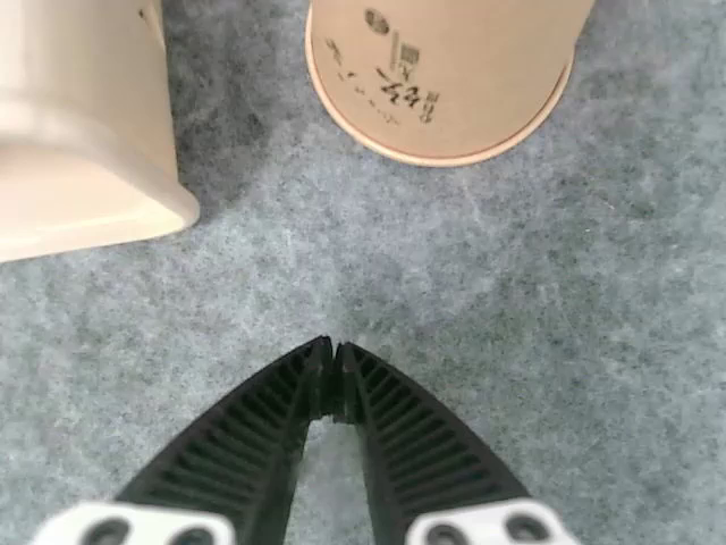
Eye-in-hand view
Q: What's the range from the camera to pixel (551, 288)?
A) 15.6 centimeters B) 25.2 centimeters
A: A
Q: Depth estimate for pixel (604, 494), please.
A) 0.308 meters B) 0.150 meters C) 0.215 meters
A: B
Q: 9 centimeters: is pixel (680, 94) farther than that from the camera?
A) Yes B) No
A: A
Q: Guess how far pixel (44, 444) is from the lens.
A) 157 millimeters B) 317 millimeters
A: A
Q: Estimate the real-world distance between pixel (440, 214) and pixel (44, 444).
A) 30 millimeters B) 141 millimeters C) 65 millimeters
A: B
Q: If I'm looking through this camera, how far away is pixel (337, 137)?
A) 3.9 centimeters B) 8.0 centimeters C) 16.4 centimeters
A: C
